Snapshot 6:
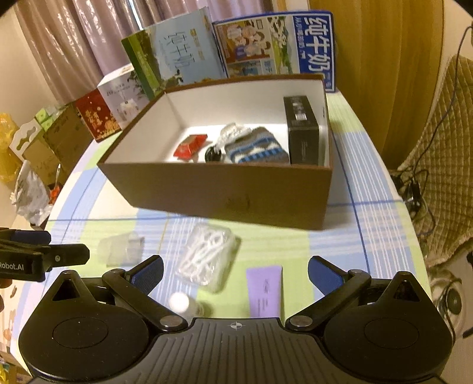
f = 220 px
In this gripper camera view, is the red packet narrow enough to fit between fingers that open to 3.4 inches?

Yes

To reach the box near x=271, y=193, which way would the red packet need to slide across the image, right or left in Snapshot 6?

Right

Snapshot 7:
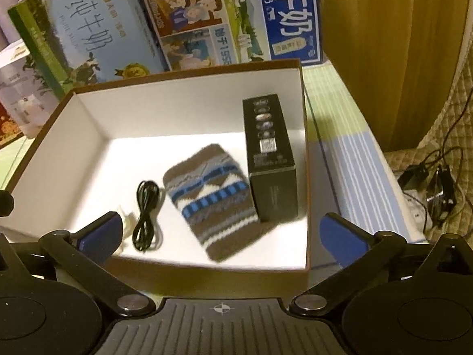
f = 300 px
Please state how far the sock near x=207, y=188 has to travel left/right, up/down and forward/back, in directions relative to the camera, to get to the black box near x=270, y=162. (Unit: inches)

2.4 inches to the right, 1.4 inches up, 2.9 inches back

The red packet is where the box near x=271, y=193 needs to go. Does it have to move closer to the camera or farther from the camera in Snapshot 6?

Farther

